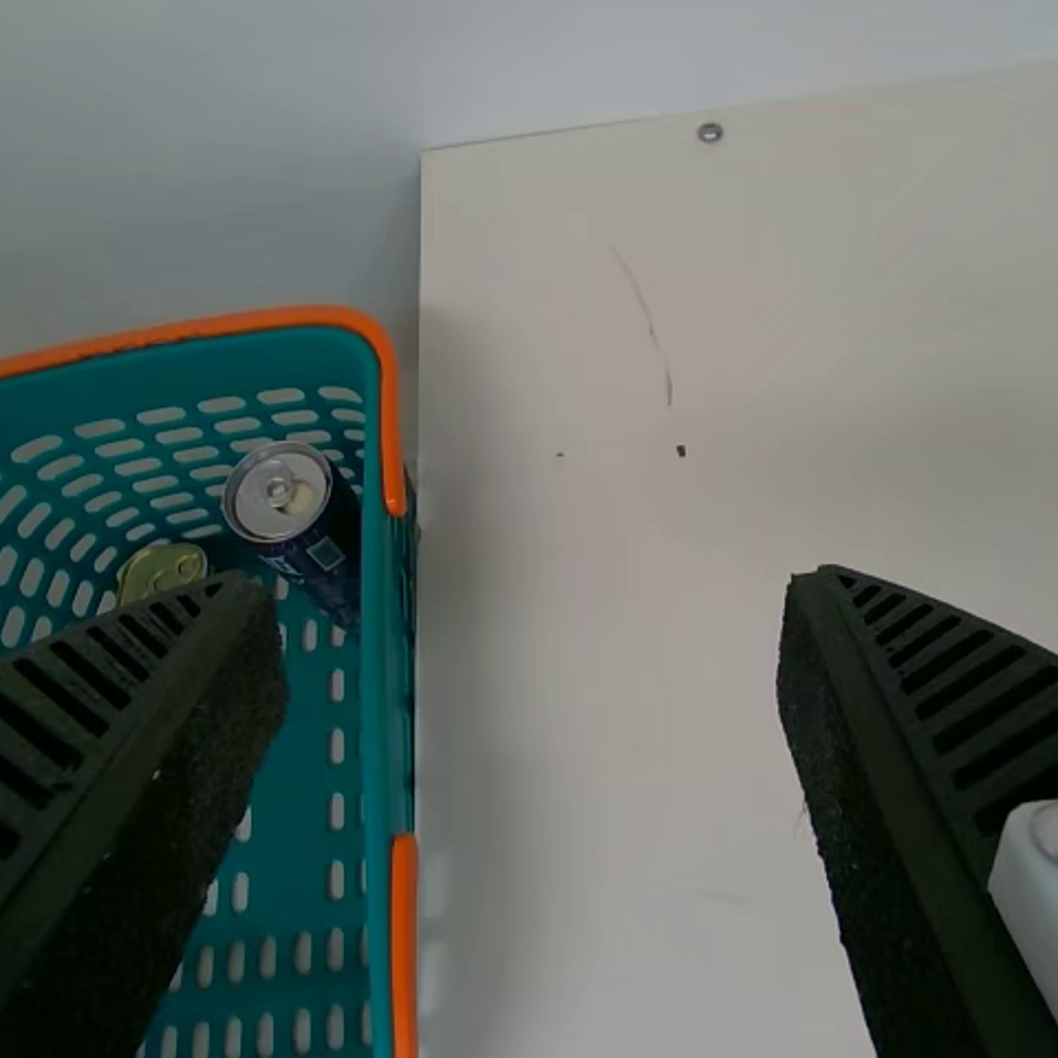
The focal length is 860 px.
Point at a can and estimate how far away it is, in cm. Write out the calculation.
Location: (287, 505)
Opposite edges: (275, 570), (350, 490)
Size in the image = √((350 − 275)² + (570 − 490)²) = 110 px
True size ≈ 5.5 cm
Depth = focal length × true size / size in the image = 860 × 5.5 / 110 = 43.0 cm
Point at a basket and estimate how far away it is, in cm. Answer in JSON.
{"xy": [42, 463], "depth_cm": 46.3}
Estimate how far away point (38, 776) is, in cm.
8.0
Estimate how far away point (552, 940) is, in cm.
32.9
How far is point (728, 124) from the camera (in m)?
0.491
